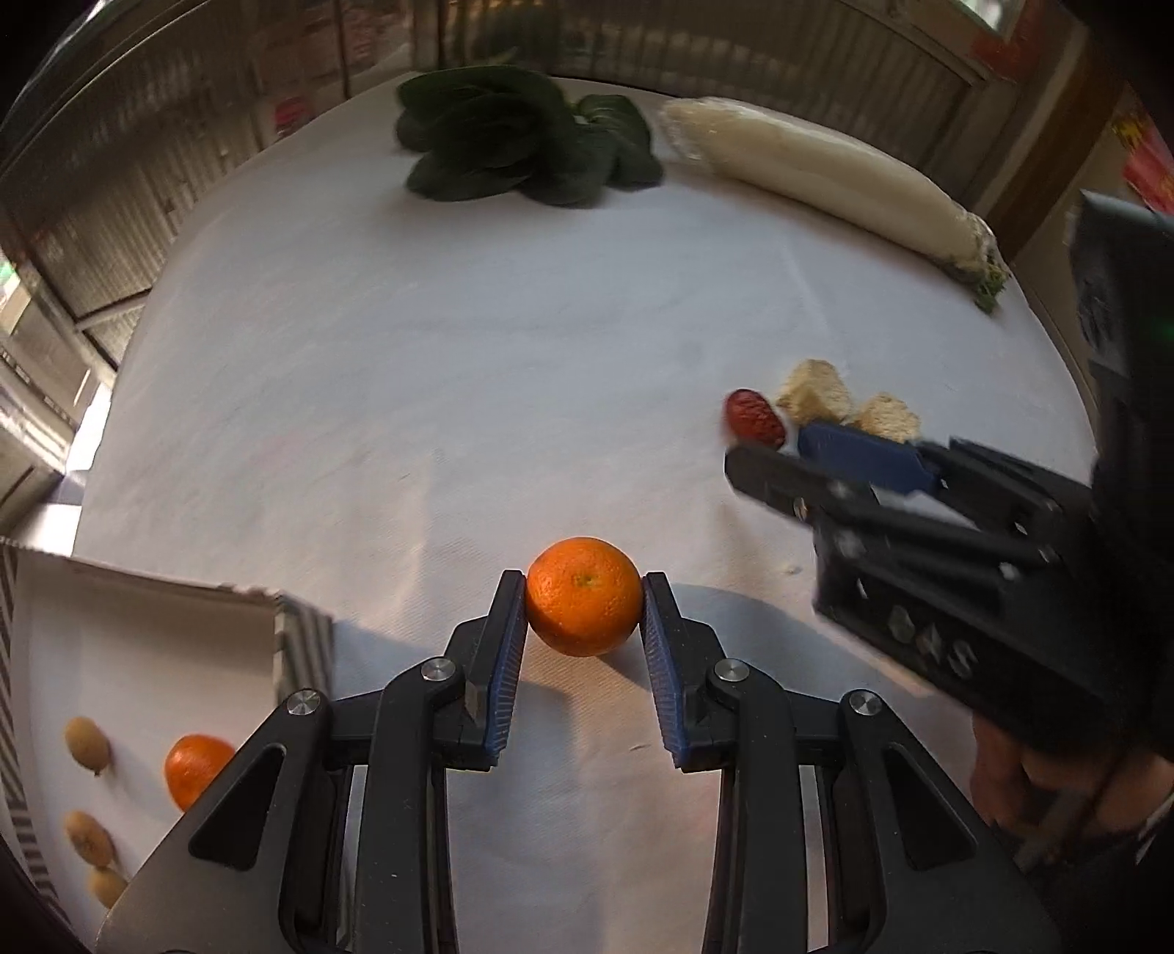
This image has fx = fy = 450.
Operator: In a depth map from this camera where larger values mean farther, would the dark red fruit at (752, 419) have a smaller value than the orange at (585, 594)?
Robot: no
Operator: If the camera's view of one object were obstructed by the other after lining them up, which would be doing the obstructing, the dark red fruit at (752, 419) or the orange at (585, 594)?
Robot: the orange
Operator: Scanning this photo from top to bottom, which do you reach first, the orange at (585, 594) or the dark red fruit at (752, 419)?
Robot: the dark red fruit
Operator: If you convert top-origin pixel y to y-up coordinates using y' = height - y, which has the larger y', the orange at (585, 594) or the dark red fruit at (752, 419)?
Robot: the dark red fruit
